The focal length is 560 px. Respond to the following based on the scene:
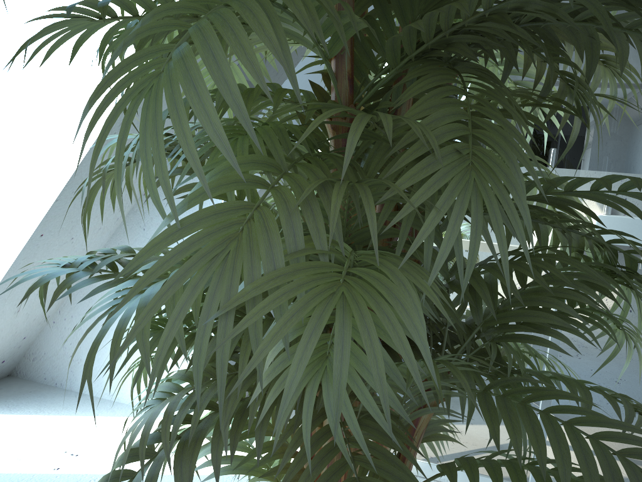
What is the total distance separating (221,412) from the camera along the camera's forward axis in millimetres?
350

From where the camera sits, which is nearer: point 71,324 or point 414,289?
point 414,289

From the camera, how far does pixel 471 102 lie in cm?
77

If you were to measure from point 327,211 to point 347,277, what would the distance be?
59 mm

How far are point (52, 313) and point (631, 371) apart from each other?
2394 mm

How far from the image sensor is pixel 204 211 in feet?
1.26

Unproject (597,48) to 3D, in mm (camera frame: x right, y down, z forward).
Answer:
(329, -229, 662)

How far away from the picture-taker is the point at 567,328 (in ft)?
2.27

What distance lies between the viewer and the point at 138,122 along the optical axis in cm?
184

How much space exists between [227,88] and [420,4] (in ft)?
1.04

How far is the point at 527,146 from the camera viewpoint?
0.48 meters

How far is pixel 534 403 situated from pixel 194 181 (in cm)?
144

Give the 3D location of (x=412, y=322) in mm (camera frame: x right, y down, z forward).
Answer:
(56, 51, 344)

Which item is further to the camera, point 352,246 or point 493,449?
point 493,449

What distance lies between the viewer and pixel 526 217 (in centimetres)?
43

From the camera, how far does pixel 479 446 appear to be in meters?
1.89

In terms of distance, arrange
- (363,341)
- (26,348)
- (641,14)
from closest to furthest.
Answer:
1. (363,341)
2. (641,14)
3. (26,348)

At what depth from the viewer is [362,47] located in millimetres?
637

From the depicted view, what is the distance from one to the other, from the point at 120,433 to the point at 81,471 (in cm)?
27

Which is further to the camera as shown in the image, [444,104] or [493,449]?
[493,449]

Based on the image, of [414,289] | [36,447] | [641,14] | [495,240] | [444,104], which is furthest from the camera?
[36,447]

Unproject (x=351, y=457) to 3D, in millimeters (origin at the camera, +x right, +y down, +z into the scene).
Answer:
(33, 233, 600)

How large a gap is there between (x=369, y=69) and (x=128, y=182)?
398 millimetres
